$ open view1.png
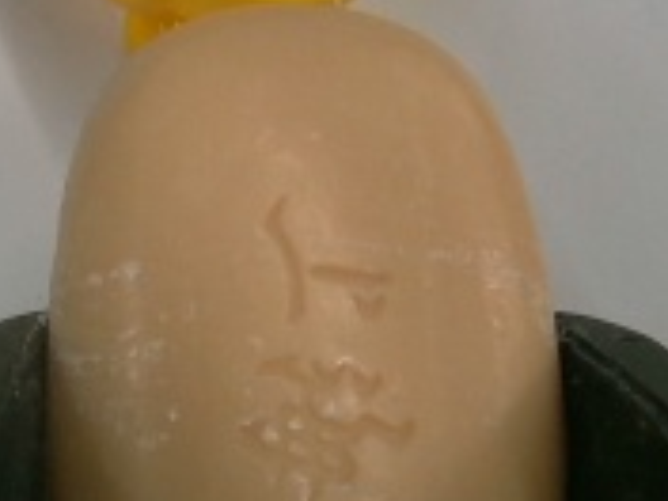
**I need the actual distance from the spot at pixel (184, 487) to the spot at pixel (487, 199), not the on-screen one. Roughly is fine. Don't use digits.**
Four centimetres.

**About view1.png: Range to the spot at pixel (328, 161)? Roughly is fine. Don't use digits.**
Eight centimetres.

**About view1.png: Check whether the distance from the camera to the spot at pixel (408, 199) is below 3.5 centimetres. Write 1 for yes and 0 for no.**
0

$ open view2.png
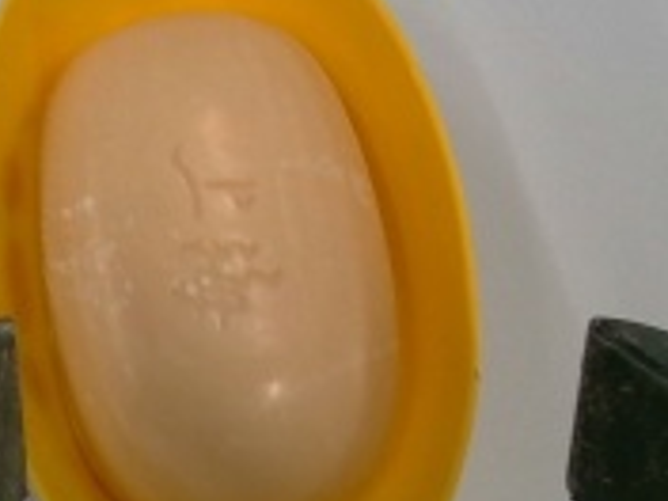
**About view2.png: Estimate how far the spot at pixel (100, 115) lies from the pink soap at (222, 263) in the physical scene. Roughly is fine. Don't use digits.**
Three centimetres.

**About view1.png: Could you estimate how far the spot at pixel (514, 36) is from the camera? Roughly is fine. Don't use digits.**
Twenty-one centimetres.

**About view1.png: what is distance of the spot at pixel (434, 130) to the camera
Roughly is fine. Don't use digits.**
Nine centimetres.

